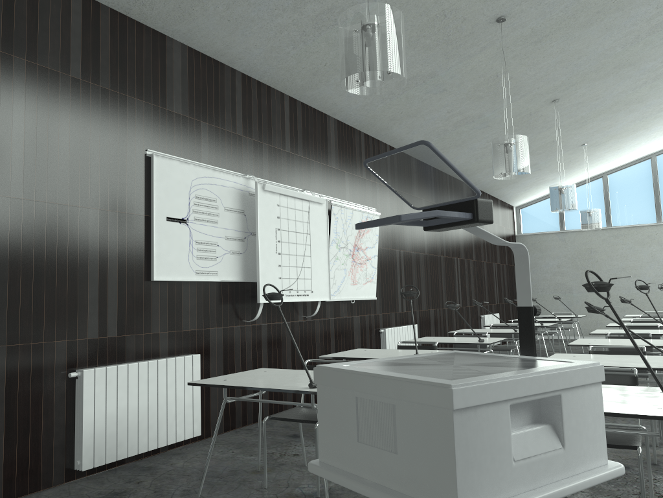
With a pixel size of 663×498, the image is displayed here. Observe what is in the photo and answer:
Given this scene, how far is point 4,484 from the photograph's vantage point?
10.8 feet

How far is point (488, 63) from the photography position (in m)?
6.67

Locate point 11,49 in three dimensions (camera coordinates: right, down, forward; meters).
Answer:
(-1.97, -1.23, 3.54)

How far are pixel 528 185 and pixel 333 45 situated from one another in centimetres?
834

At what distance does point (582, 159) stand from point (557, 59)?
5297mm

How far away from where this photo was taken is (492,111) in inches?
318

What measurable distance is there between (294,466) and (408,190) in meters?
2.82

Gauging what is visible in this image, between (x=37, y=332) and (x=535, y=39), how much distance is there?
5788 mm

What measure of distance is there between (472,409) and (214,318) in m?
3.85

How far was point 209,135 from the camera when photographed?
4978 millimetres

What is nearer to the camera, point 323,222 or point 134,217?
point 134,217

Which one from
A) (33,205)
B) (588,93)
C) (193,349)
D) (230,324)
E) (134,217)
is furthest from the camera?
(588,93)

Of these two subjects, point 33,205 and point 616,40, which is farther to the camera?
point 616,40

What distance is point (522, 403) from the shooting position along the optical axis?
139cm

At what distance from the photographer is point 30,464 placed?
11.3 feet

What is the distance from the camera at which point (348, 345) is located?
22.0ft

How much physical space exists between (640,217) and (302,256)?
34.1 ft

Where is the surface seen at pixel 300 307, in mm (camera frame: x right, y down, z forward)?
(-324, 598, 5926)

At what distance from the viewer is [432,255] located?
925 cm

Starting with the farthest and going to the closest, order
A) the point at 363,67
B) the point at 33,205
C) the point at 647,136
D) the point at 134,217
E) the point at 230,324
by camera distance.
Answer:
1. the point at 647,136
2. the point at 230,324
3. the point at 134,217
4. the point at 33,205
5. the point at 363,67

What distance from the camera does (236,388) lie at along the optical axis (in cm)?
309

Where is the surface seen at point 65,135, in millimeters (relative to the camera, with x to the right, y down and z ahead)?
(-1751, -744, 3782)

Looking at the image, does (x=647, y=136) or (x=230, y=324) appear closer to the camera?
(x=230, y=324)
